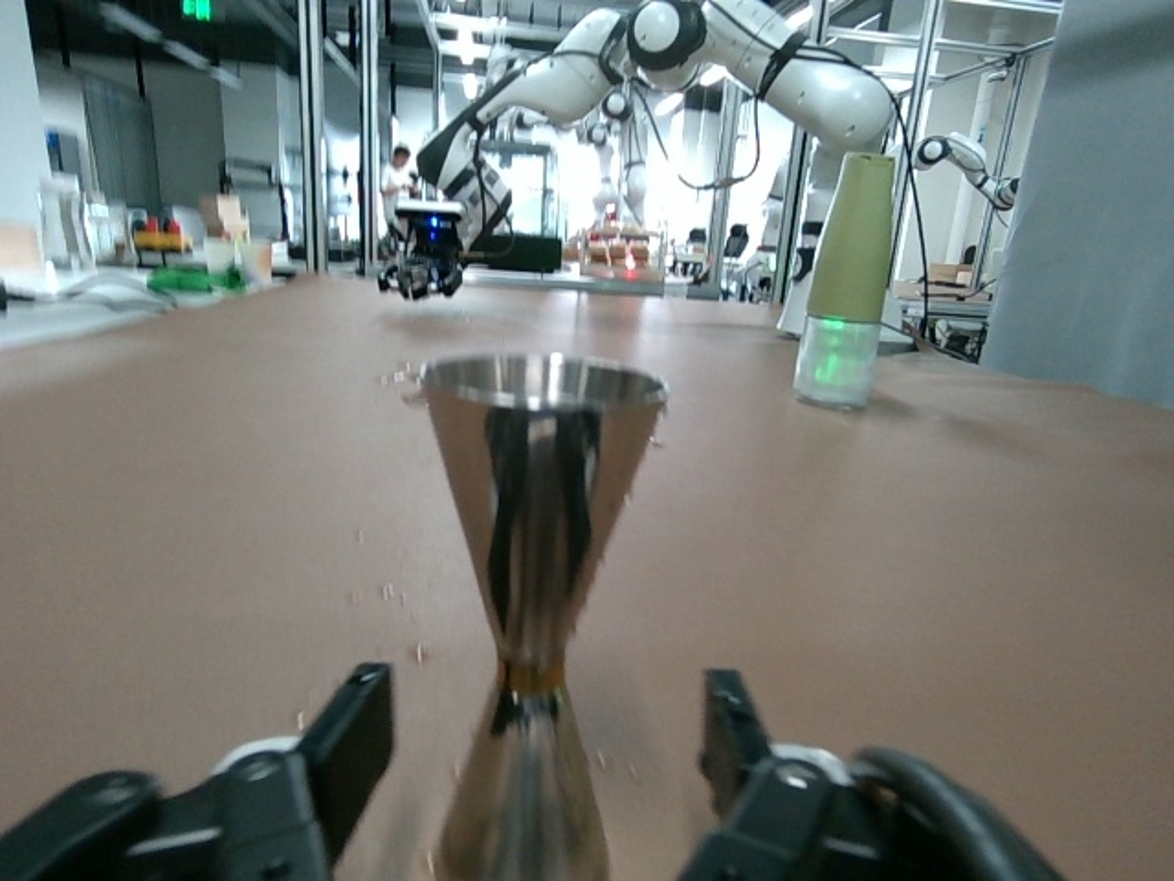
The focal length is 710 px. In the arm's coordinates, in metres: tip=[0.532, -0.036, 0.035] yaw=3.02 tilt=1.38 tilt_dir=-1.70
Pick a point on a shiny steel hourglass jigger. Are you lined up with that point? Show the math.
Shiny steel hourglass jigger: pixel (534, 608)
Where the gripper would land if lowered straight down: (547, 717)
Error right in the picture ~ -0.002 m
Error up in the picture ~ -0.021 m, ignoring height (the point only appears above the landing spot because of the viewpoint)
Picture right, in the arm's axes = (cos(yaw), sin(yaw)) = (cos(3.02), sin(3.02)) = (-0.993, 0.121)
Picture up, in the arm's axes = (-sin(yaw), cos(yaw)) = (-0.121, -0.993)
Move = error right * picture right + error up * picture up = -0.002 * (-0.993, 0.121) + (-0.021) * (-0.121, -0.993) = (0.005, 0.021) m
Goal = tip + move = (0.532, -0.036) + (0.005, 0.021) = (0.537, -0.015) m
Distance to move = sqrt(0.005**2 + 0.021**2) = 0.022 m
Lined up (within 0.02 m)? 0.022 >= 0.02, so no
